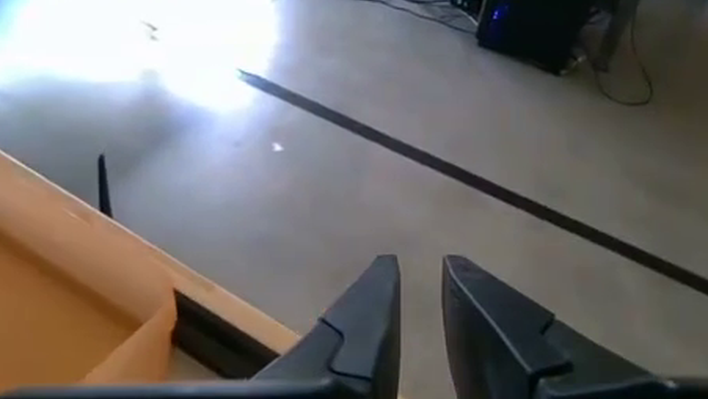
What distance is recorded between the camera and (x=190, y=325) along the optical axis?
0.27 metres

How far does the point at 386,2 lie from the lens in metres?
2.80

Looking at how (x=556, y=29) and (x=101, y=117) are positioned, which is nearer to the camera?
(x=101, y=117)

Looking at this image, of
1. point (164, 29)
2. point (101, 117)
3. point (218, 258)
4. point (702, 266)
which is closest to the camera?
point (218, 258)

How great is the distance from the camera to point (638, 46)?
2.82m

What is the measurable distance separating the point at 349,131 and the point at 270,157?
1.077ft

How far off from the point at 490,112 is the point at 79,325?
6.589 ft

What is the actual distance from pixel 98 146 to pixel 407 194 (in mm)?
1017

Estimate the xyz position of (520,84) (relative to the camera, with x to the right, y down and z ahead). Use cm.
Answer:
(77.5, -53.7, 231.8)

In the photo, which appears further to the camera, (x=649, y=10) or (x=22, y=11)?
(x=649, y=10)

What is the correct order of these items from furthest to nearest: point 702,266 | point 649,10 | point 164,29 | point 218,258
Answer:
point 649,10 > point 164,29 > point 702,266 > point 218,258

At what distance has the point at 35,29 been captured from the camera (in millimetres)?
2175

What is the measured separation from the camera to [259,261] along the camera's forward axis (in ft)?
4.64

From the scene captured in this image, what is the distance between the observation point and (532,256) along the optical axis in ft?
5.05

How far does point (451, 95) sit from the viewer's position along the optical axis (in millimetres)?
2170

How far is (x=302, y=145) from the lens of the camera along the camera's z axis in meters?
1.80

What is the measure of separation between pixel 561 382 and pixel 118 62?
2303mm

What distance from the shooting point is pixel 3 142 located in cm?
165.3

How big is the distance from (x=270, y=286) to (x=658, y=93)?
7.130 feet

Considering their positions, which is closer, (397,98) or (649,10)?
(397,98)

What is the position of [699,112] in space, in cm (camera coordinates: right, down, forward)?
(167.1, -42.1, 235.1)

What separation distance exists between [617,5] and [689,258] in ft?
4.94

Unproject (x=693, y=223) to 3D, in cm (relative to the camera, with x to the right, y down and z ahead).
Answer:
(121.0, 8.7, 174.4)
